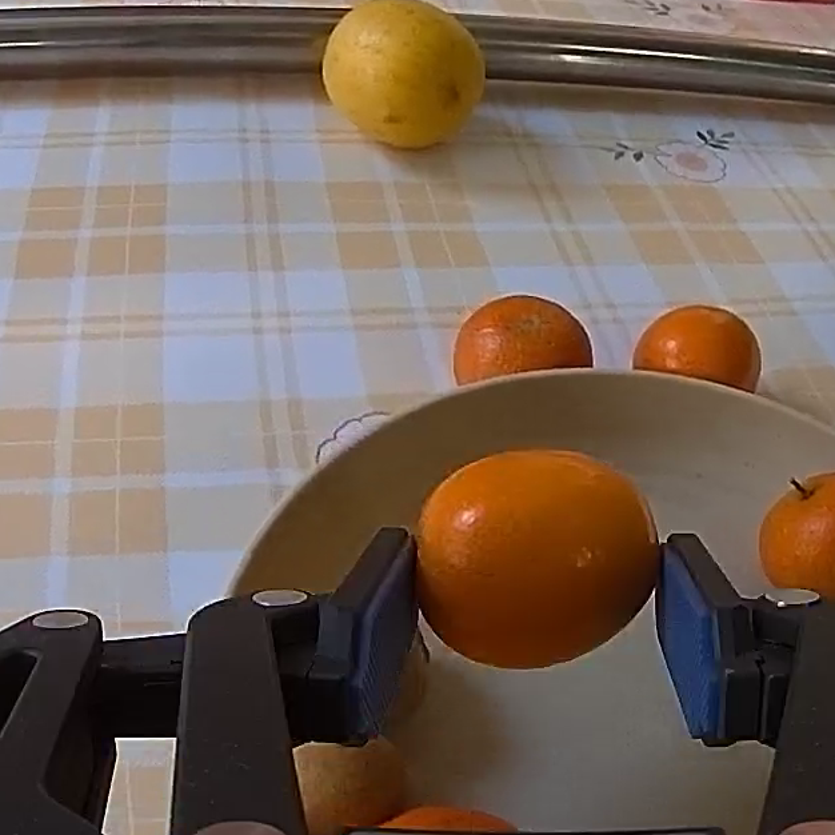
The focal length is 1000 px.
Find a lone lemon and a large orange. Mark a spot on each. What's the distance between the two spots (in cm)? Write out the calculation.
Lone lemon: at (404, 72), depth ≈ 33.7 cm
Large orange: at (538, 559), depth ≈ 13.0 cm
Difference across the image ≈ 12.4 cm
Depth difference = 33.7 − 13.0 = 20.7 cm
Total distance = √(difference across the image² + depth difference²) = √(12.4² + 20.7²) = 24.1 cm
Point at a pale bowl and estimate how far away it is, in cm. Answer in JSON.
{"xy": [684, 436], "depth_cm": 25.9}
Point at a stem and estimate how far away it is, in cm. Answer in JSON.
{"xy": [800, 487], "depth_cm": 23.3}
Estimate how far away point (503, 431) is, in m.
0.244
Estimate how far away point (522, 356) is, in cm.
26.0
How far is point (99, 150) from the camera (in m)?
0.336
